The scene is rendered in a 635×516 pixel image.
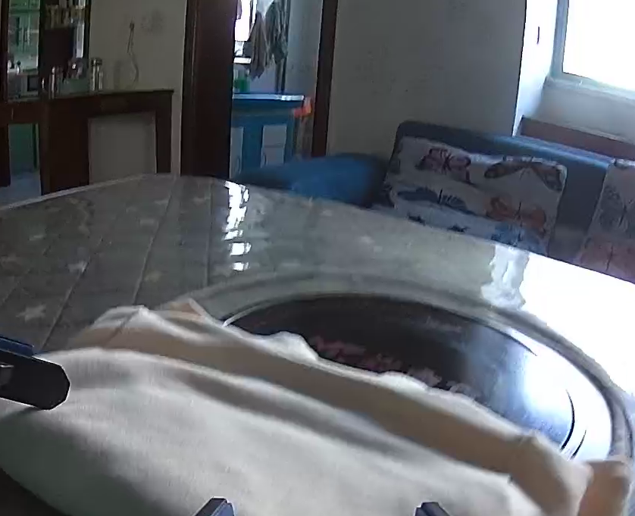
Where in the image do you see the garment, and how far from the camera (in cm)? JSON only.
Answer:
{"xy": [292, 451], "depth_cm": 20.3}

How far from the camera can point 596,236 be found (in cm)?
166.2

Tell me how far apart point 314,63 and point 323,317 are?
4207 millimetres

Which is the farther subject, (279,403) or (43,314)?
(43,314)

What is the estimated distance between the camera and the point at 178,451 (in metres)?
0.19

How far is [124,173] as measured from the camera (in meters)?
3.07

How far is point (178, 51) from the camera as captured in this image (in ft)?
9.01

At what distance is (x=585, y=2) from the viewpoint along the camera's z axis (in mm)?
2356

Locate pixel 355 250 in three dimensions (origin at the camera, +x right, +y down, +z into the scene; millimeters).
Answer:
(36, -8, 538)

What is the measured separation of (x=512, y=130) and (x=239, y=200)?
159.3 cm

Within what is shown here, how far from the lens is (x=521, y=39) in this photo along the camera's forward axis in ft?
6.26

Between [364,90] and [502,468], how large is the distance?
221.9 cm

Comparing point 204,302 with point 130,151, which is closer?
point 204,302

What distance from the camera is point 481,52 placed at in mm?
1996

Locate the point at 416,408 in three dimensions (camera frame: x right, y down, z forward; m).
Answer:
(0.042, 0.063, 0.233)

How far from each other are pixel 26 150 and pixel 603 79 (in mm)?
4046

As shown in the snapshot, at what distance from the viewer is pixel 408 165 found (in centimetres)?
197.8

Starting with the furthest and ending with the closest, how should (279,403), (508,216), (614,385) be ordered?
(508,216)
(614,385)
(279,403)
